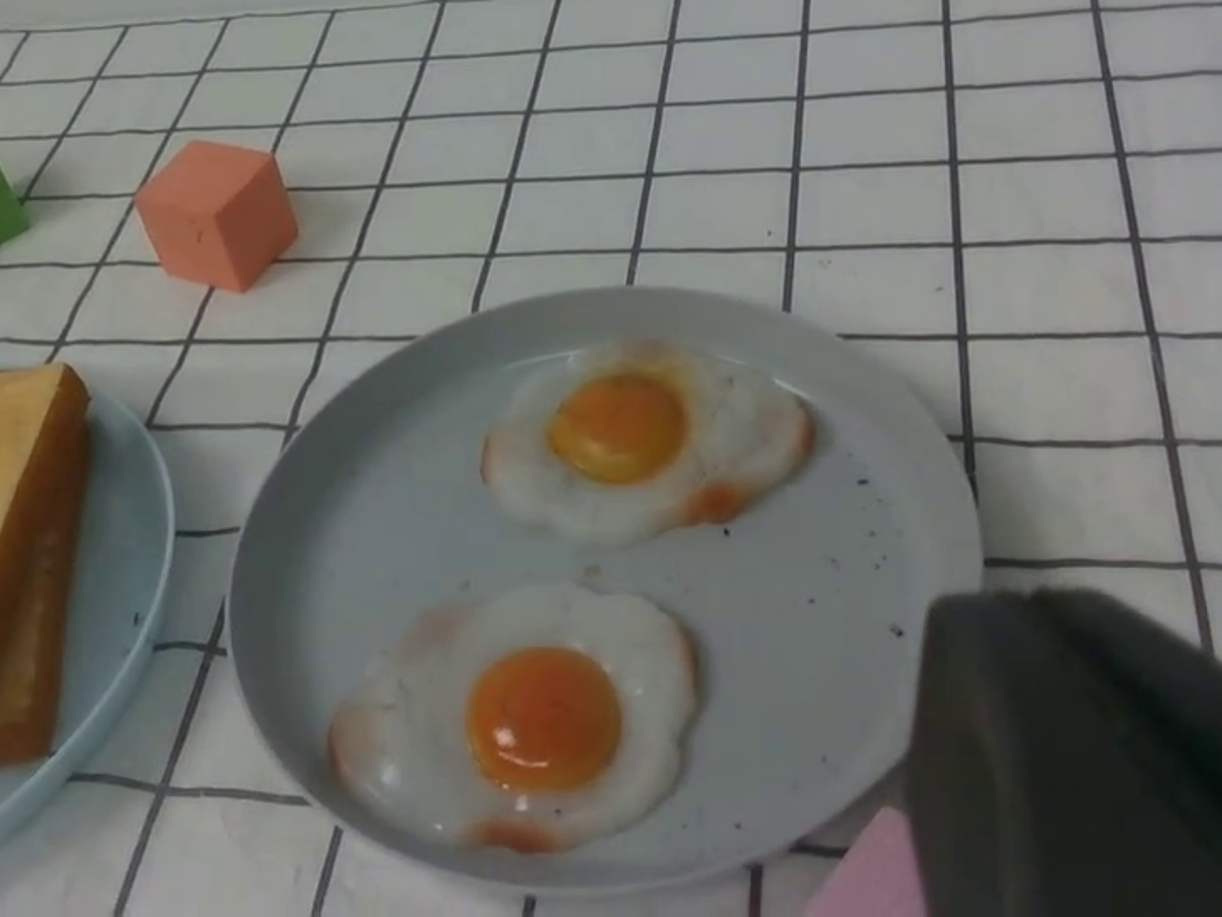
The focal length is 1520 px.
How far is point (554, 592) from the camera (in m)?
0.385
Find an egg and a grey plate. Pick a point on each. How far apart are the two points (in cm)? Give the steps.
Egg: at (509, 726), depth ≈ 35.5 cm
Grey plate: at (381, 541), depth ≈ 41.6 cm
Gap in the image plane ≈ 4.7 cm
Depth gap = 41.6 - 35.5 = 6.1 cm
Distance = √(gap in the image plane² + depth gap²) = √(4.7² + 6.1²) = 7.7 cm
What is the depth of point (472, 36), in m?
0.600
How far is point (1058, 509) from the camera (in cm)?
37.6
